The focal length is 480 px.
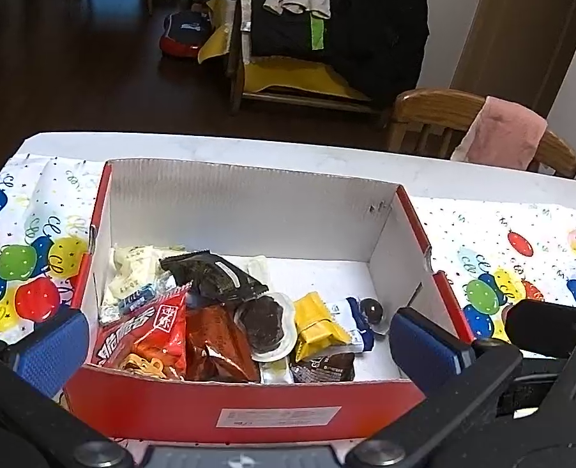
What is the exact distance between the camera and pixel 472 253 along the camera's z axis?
580 millimetres

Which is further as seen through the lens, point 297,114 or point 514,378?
point 297,114

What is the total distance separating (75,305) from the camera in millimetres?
281

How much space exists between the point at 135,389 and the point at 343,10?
191.2cm

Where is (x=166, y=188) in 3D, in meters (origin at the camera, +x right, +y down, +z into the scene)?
(-0.110, -0.042, 0.427)

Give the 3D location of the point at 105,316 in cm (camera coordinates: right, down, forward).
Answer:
(-14.9, 7.0, 37.1)

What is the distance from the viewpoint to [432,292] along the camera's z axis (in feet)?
1.256

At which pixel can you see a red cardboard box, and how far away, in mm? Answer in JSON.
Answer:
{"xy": [265, 415], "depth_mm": 303}

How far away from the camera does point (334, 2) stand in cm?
183.2

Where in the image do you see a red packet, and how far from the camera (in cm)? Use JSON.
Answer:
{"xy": [150, 332], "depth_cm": 32.0}

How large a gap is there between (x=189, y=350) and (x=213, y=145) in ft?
1.190

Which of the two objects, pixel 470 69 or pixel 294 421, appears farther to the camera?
pixel 470 69

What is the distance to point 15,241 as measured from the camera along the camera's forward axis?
1.426 ft

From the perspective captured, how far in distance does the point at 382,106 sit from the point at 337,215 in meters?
1.884

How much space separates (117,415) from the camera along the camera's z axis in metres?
0.290

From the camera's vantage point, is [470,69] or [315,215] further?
[470,69]

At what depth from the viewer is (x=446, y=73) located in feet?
7.588

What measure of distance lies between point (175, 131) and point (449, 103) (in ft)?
4.406

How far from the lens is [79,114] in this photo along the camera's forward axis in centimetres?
193.8
